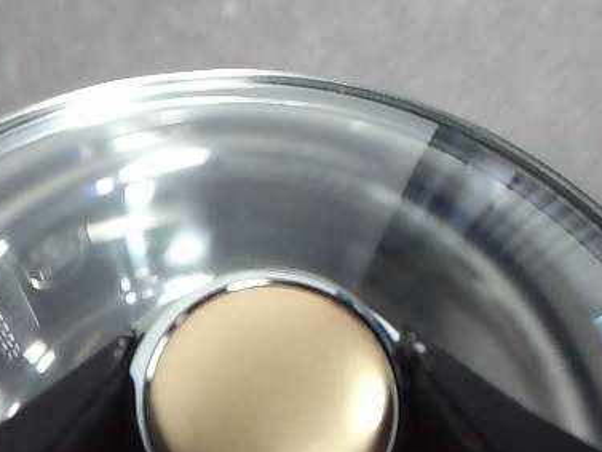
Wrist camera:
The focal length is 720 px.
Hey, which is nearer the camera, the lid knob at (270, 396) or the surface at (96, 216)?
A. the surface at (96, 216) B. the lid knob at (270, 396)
B.
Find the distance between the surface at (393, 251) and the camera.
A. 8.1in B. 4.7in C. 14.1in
A.
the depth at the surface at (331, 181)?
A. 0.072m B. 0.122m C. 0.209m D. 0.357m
C.
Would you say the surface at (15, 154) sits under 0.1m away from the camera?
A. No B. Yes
A.
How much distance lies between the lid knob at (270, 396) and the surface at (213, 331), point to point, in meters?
0.013m
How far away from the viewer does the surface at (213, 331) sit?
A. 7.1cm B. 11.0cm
B.
